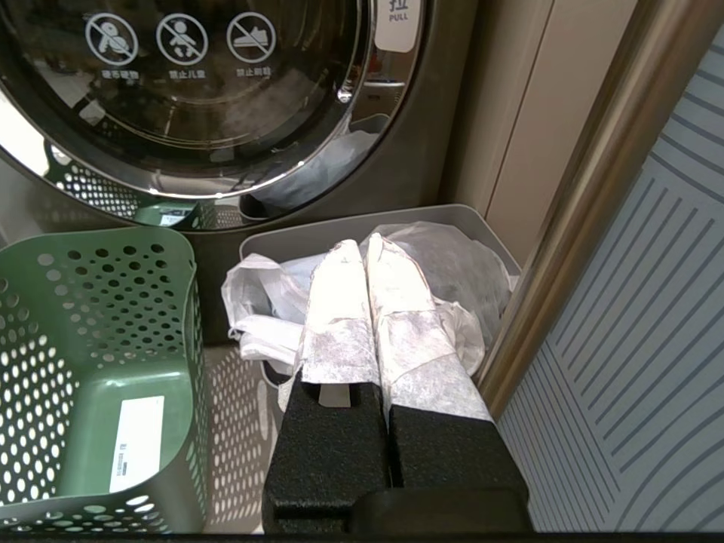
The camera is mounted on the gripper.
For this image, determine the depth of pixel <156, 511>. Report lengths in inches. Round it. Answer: 20
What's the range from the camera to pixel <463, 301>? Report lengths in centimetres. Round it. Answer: 60
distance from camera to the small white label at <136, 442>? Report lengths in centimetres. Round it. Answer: 75
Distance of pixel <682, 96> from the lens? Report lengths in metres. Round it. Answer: 0.26
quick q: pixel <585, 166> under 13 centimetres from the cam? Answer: No.
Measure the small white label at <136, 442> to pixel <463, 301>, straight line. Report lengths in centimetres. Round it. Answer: 56
